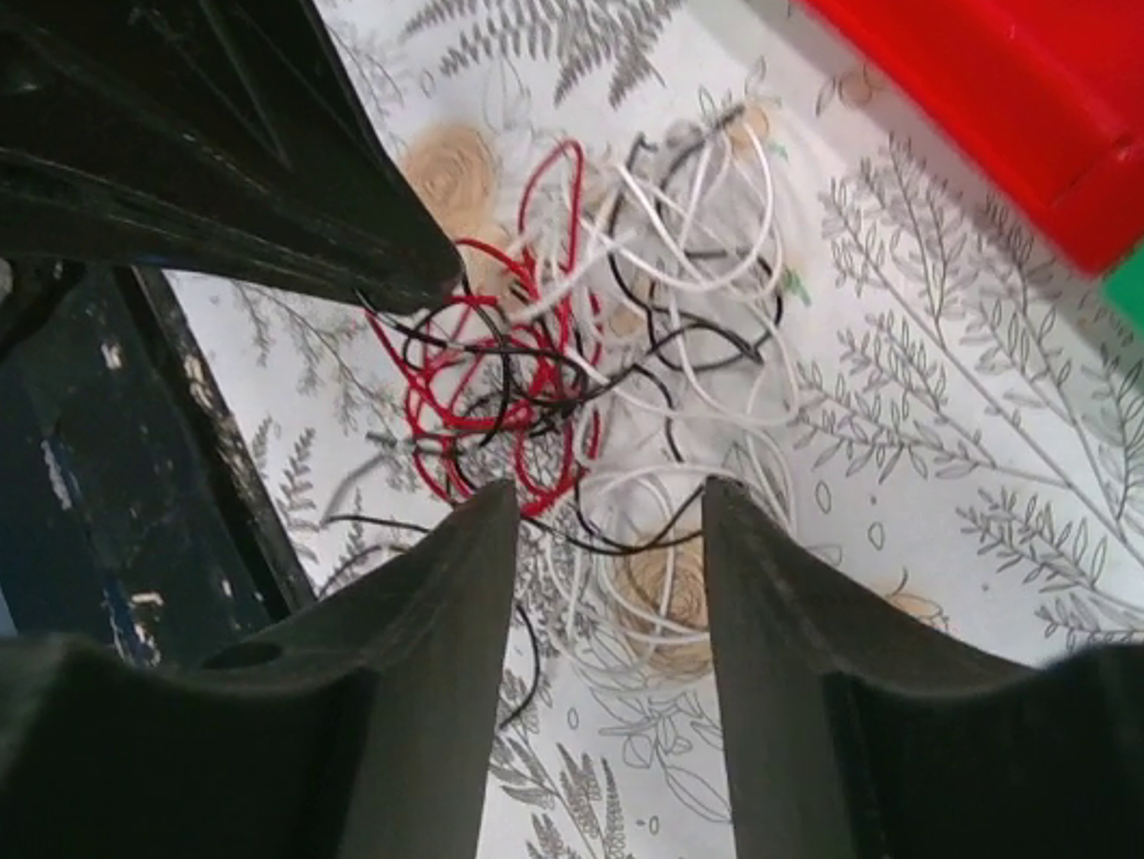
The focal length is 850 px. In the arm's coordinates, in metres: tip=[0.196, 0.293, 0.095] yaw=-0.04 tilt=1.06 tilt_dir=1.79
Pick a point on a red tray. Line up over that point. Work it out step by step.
Red tray: at (1093, 24)
Spot straight below the gripper: (738, 501)
Offset right in the image ≈ 0.088 m
Offset up in the image ≈ 0.107 m
Image right, in the arm's axes = (cos(yaw), sin(yaw)) = (cos(-0.04), sin(-0.04)) = (0.999, -0.040)
Image up, in the arm's axes = (-sin(yaw), cos(yaw)) = (0.040, 0.999)
Move = offset right · image right + offset up · image up = 0.088 · (0.999, -0.040) + 0.107 · (0.040, 0.999) = (0.092, 0.103) m
Goal = tip + move = (0.196, 0.293) + (0.092, 0.103) = (0.288, 0.396) m
Length of the move = √(0.092² + 0.103²) = 0.138 m
Lined up before moving (within 0.02 m)? 0.138 ≥ 0.02, so no
